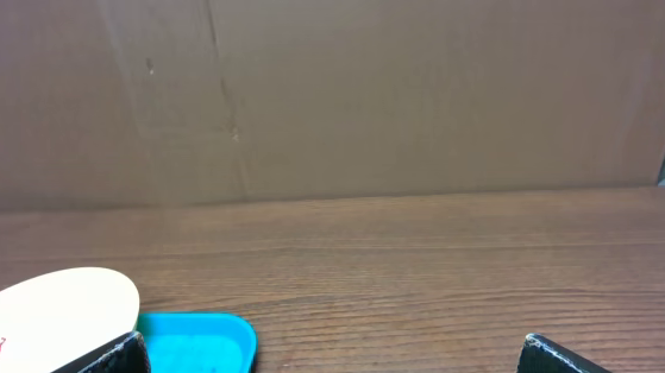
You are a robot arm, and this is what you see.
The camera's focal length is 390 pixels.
The side-to-side move that centers the gripper on the white plate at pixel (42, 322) is 282 millimeters left.
Along the tool axis, the white plate sits beyond the tool tip by 220 millimeters.
The lateral move that lines the hand up with the wet turquoise tray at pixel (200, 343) is 121 millimeters left.
Projected onto the approach axis, the distance from the fingertips to the wet turquoise tray comes to 198 millimeters.
